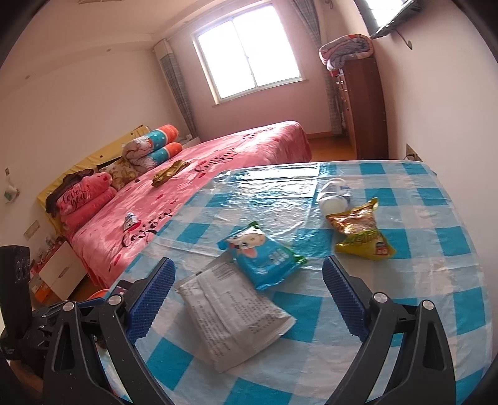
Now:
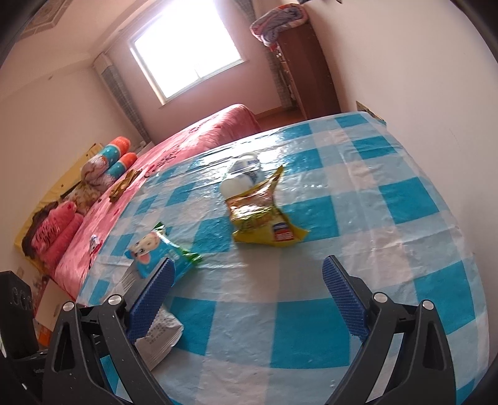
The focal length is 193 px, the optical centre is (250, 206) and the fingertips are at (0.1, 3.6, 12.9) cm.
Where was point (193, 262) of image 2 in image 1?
[300, 262]
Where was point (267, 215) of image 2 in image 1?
[374, 234]
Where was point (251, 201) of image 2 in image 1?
[359, 221]
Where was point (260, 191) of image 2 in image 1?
[365, 215]
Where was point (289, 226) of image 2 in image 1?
[386, 245]
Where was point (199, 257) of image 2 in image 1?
[304, 259]
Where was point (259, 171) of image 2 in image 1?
[351, 197]
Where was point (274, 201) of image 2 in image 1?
[375, 224]
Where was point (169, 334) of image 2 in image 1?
[277, 324]
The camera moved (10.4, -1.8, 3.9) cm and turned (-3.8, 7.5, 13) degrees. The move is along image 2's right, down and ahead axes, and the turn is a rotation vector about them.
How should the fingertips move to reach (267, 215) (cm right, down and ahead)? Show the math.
In image 1: (374, 234)
Lens distortion: too large to triangulate
Estimated depth ≈ 16.6 cm
Right of the camera = (x - centre x) · depth / focal length = (267 - 250) · 16.6 / 193 = 1.5 cm
Down from the camera = (y - centre y) · depth / focal length = (215 - 206) · 16.6 / 193 = 0.8 cm
From the fingertips = (right, down, depth) - fingertips = (1.5, 0.8, 16.6) - (0.1, 3.6, 12.9) = (1.4, -2.8, 3.7) cm
Would the fingertips close on that exact spot? no
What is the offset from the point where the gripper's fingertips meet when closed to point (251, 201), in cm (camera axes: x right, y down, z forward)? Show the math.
In image 1: (359, 221)
Lens distortion: too large to triangulate
Estimated depth ≈ 18.7 cm
Right of the camera = (x - centre x) · depth / focal length = (251 - 250) · 18.7 / 193 = 0.1 cm
Down from the camera = (y - centre y) · depth / focal length = (201 - 206) · 18.7 / 193 = -0.5 cm
From the fingertips = (right, down, depth) - fingertips = (0.1, -0.5, 18.7) - (0.1, 3.6, 12.9) = (0.0, -4.1, 5.8) cm
Would the fingertips close on that exact spot? no
